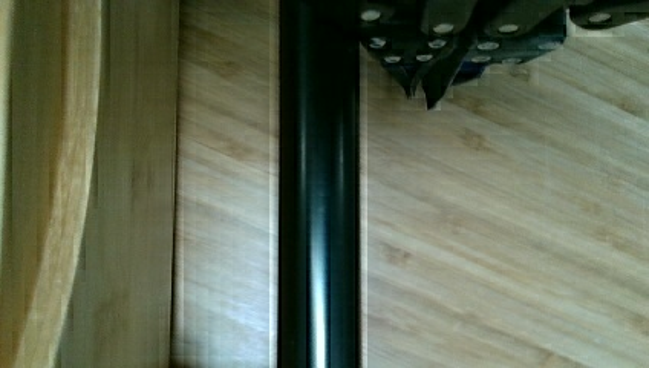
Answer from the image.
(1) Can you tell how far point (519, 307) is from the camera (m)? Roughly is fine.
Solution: 0.20m
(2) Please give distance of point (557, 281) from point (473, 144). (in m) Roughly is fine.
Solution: 0.07m
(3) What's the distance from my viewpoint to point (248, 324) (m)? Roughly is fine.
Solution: 0.19m
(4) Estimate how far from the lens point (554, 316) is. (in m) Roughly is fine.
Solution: 0.20m
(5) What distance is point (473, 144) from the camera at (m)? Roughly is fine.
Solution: 0.20m
